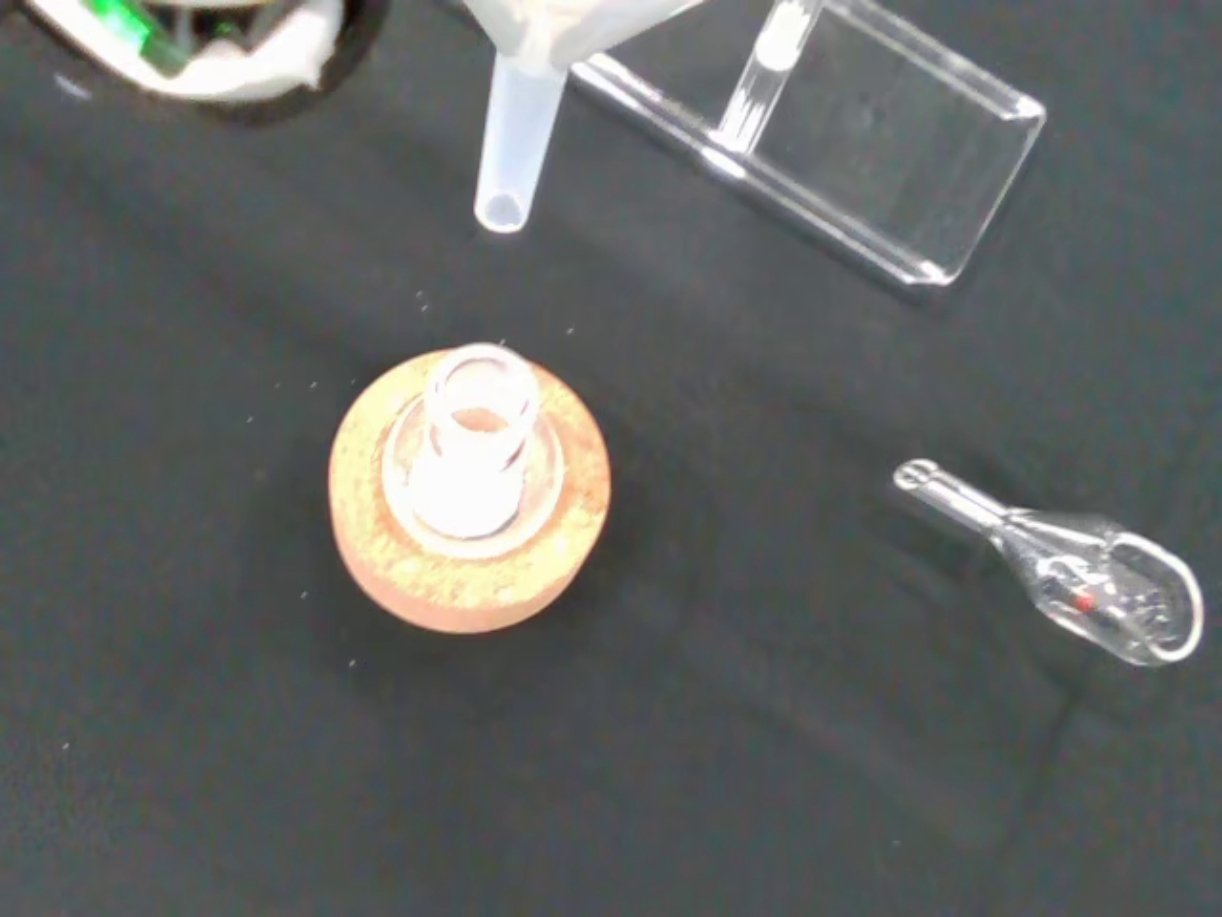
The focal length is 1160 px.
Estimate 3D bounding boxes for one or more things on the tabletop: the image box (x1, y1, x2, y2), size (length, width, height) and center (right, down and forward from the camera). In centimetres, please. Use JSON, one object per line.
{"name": "clear glass flask", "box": [894, 458, 1203, 667], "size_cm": [10.7, 3.3, 2.2], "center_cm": [14.3, 3.2, 38.0]}

